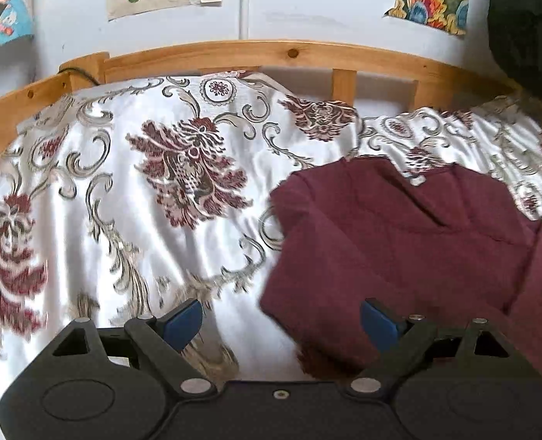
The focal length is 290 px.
**Order the floral bedspread near (142,206) and the white wall near (317,5) by distance to the camera: which is closest?
[A] the white wall [B] the floral bedspread**
[B]

**So which is further, the small maroon garment near (413,245) or the spot at (422,2)?
[A] the spot at (422,2) [B] the small maroon garment near (413,245)**
[A]

**How far away from the viewer does the wooden bed rail near (239,55) sit?
[A] 1.389m [B] 0.827m [C] 0.293m [D] 0.493m**
[D]

**Could you estimate how far the spot at (163,416) is from the camera?
[A] 0.086m [B] 0.047m**
[B]

**Of the spot at (456,87) and the spot at (52,92), which lies nearer to the camera?
[A] the spot at (456,87) [B] the spot at (52,92)**
[B]

